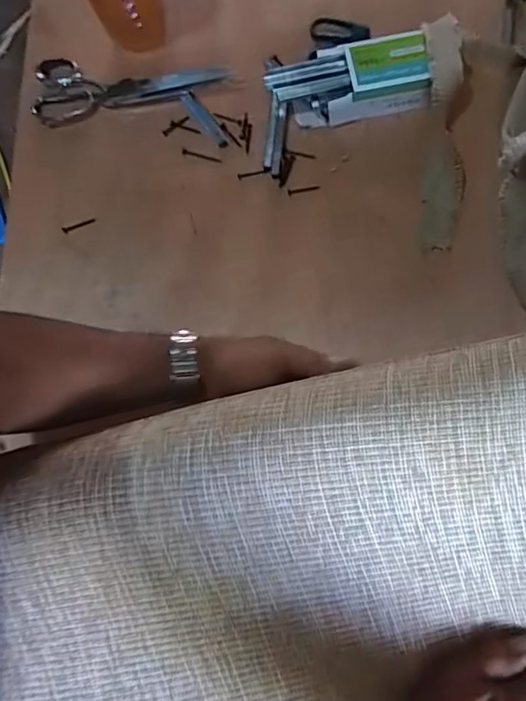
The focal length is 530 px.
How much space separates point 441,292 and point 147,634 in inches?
16.58

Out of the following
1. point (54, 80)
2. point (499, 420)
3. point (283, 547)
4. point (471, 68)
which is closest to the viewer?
point (499, 420)

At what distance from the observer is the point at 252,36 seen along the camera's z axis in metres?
0.653

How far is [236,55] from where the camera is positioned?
65.7cm

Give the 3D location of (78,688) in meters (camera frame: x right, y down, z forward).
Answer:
(-0.124, 0.231, 0.407)

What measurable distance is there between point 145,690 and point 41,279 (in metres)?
0.420

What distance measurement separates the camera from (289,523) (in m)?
0.367

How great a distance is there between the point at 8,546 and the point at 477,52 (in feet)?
2.158

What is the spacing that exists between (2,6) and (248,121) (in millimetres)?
1373

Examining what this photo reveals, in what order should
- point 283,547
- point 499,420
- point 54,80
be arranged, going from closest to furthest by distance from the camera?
point 499,420
point 283,547
point 54,80

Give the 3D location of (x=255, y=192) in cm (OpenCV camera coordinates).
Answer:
(-0.6, -18.2, 59.3)

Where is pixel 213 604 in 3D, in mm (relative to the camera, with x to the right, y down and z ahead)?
(-31, 171, 384)

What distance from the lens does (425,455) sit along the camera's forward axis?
34.4 cm

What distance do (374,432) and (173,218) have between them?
1.223ft

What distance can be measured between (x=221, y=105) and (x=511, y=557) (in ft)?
1.788

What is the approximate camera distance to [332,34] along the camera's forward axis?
0.595 meters

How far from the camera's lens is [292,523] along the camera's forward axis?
0.367 meters

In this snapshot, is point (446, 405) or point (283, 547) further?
point (283, 547)

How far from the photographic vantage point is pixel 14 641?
1.385ft

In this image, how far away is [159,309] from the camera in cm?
62.9

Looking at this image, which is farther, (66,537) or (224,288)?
(224,288)

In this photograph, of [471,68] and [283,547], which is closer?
[283,547]

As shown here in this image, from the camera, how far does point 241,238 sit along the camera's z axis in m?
0.606
